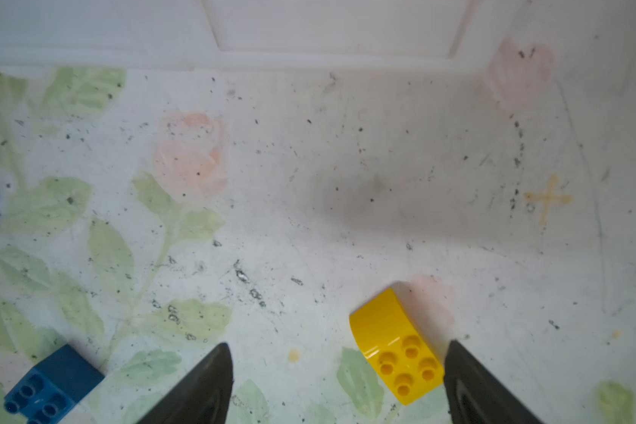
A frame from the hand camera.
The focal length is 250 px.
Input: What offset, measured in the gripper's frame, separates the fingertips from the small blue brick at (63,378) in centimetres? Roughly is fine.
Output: Roughly 17 cm left, 7 cm down and 3 cm forward.
